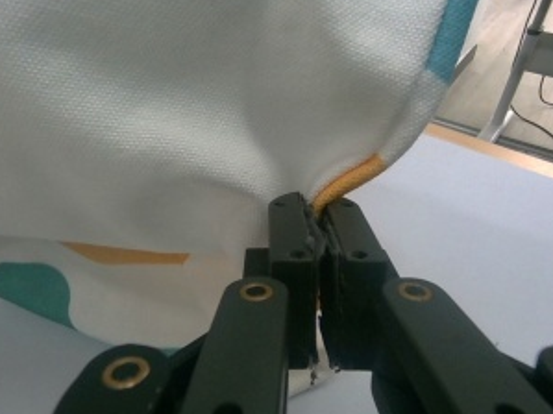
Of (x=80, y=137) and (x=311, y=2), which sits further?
(x=80, y=137)

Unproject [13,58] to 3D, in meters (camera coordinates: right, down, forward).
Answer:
(-0.075, -0.042, 0.113)

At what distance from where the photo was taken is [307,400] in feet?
0.708

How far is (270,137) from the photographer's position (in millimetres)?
110

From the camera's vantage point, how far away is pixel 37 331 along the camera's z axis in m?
0.246

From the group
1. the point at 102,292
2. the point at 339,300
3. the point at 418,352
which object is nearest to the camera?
the point at 418,352

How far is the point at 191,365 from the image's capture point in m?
0.063

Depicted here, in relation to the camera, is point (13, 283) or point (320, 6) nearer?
point (320, 6)

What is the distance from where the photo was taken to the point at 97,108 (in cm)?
11.4

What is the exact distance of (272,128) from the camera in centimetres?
11.0

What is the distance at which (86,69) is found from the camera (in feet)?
0.383

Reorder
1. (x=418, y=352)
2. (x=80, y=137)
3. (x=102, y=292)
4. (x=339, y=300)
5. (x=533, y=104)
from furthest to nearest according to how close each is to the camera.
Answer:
(x=533, y=104) → (x=102, y=292) → (x=80, y=137) → (x=339, y=300) → (x=418, y=352)

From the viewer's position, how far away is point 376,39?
0.090 m

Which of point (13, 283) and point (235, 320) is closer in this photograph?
point (235, 320)

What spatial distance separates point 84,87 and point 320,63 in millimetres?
70

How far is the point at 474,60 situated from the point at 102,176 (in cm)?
243.8

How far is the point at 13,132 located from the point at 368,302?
4.72 inches

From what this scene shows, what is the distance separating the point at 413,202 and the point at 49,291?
273 millimetres

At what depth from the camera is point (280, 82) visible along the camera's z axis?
120mm

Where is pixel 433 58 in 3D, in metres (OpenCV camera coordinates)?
(0.043, -0.041, 0.109)

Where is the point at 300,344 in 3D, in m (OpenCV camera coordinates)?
(0.005, 0.029, 0.083)

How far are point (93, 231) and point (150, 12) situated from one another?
8.7 centimetres
